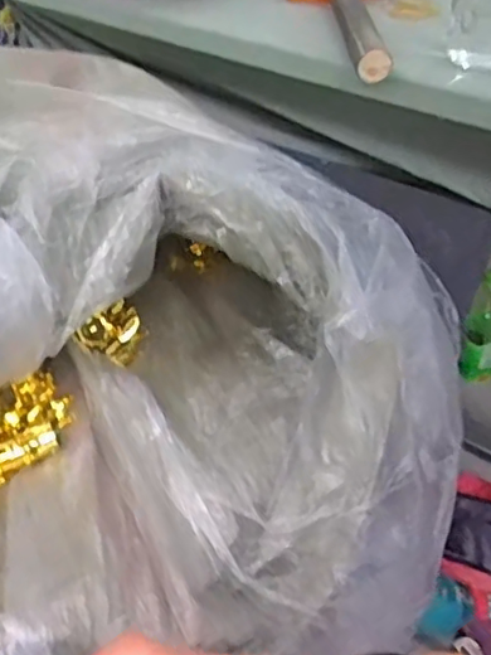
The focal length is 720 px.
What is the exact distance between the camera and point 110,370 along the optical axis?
52.6 centimetres

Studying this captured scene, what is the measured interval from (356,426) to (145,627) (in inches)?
6.92

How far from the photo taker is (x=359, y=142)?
2.592 feet

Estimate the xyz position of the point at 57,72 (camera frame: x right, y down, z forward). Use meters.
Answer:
(-0.171, -0.231, 0.631)

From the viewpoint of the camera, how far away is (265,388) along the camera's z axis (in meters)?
0.548

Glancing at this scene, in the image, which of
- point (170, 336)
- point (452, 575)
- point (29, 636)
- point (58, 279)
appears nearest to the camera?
point (29, 636)

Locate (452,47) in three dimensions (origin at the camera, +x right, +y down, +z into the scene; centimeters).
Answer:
(18.1, -24.5, 61.3)

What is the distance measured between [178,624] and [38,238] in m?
0.264

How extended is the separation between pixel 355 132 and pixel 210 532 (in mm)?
479

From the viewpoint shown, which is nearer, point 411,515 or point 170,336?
point 411,515

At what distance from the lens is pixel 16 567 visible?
426 millimetres

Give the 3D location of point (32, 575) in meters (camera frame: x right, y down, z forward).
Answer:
(-0.123, 0.142, 0.422)

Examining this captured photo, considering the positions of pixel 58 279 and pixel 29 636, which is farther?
pixel 58 279

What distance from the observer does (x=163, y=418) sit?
0.499m

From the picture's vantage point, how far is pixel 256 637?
0.438 metres

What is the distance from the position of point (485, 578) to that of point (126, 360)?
1.763ft

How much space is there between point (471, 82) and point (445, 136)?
60mm

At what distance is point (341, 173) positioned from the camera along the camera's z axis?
856mm

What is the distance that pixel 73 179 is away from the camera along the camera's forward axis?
1.729 ft

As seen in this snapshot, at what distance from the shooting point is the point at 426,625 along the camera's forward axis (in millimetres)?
924

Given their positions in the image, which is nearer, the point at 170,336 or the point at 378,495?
the point at 378,495

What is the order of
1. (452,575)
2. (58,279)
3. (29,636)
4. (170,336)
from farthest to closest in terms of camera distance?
(452,575), (170,336), (58,279), (29,636)

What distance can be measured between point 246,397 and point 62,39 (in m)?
0.734
